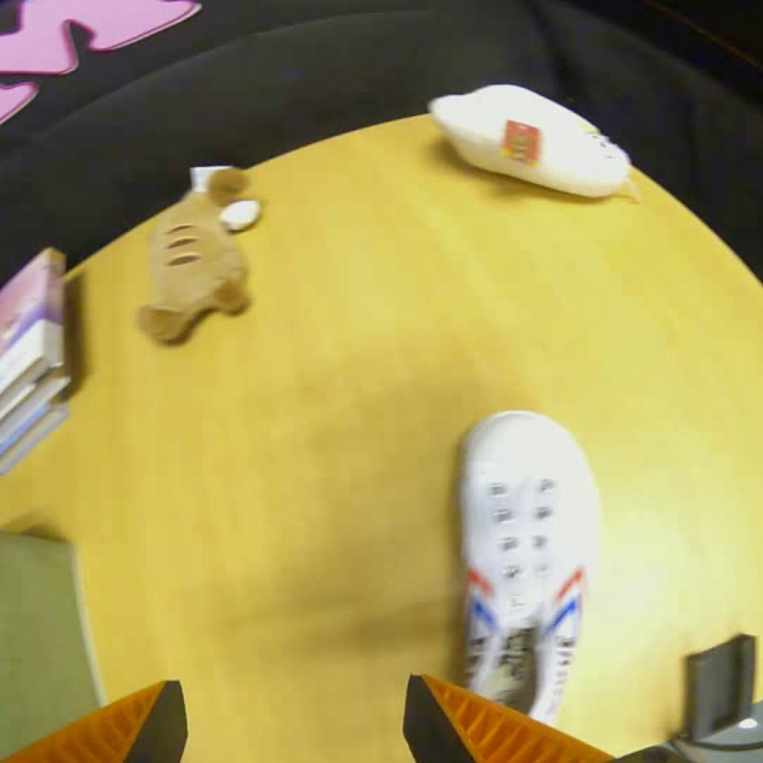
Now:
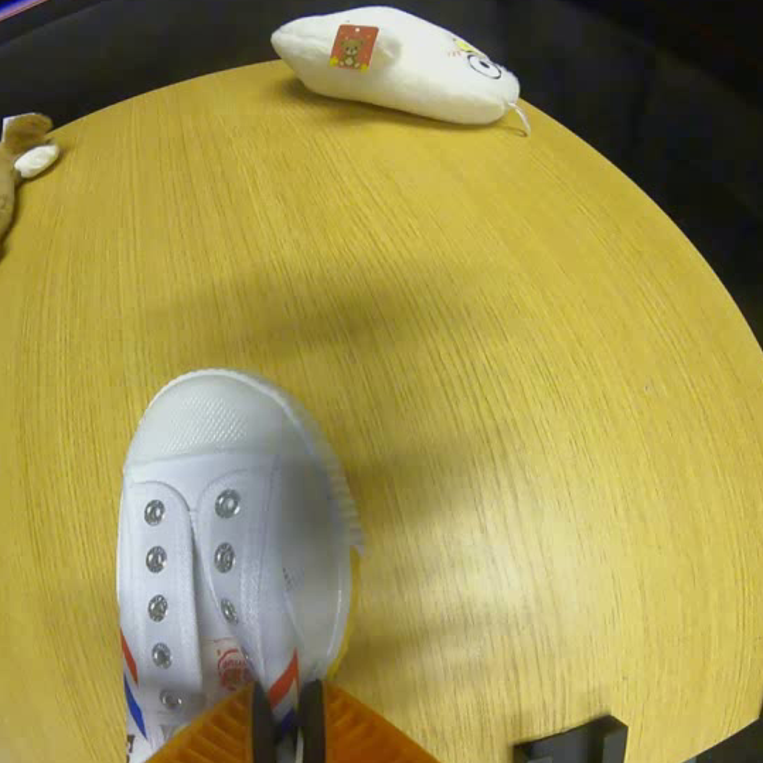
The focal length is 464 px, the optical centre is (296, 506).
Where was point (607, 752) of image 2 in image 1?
[746, 658]
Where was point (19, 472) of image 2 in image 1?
[318, 482]
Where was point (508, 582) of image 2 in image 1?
[676, 539]
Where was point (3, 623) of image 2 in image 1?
[301, 603]
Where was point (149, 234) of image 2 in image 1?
[389, 296]
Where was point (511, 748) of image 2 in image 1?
[684, 658]
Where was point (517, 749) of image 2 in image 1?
[688, 659]
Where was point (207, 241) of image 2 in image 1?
[442, 305]
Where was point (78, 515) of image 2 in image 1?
[381, 512]
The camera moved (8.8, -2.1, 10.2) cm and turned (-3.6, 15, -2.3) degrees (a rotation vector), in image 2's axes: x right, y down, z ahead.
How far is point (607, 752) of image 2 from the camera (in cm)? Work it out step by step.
Match in image 1: (746, 658)
Lens distortion: too large to triangulate
Depth ≈ 15.1 cm
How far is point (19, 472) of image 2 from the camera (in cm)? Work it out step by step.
Match in image 1: (318, 482)
Lens distortion: too large to triangulate
Depth ≈ 23.5 cm
